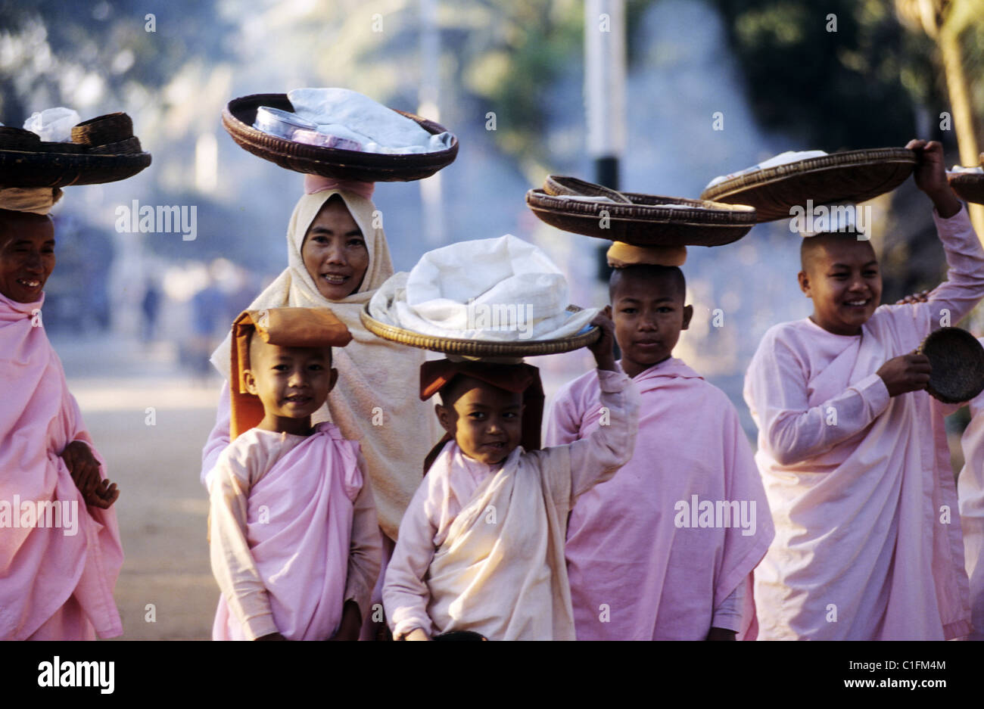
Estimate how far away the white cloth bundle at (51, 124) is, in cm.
459.4
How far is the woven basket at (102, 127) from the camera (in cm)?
451.2
